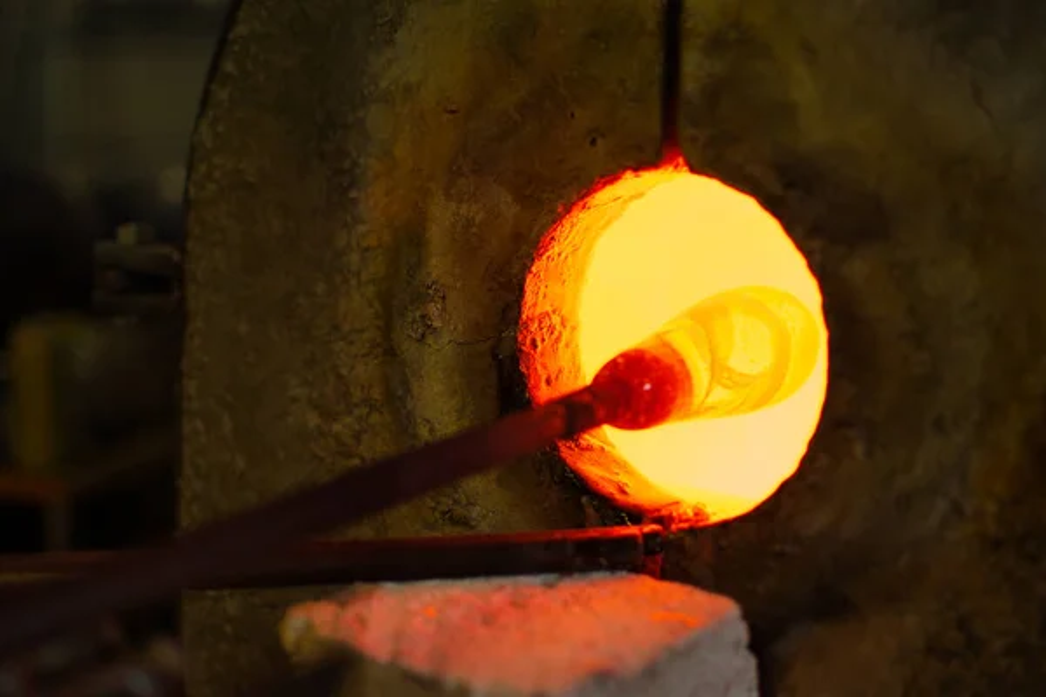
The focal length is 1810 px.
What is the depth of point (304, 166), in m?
1.123
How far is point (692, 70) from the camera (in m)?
1.000
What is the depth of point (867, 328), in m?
0.960
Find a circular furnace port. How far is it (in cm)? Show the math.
Pixel: (631, 300)
Opposite edges: (624, 175), (715, 520)
Apparent span = sqrt((715 - 624)**2 + (520 - 175)**2) = 357 px
True span ~ 24.0 cm
Distance = focal length * true span / apparent span = 1810 * 24.0 / 357 = 121.7 cm
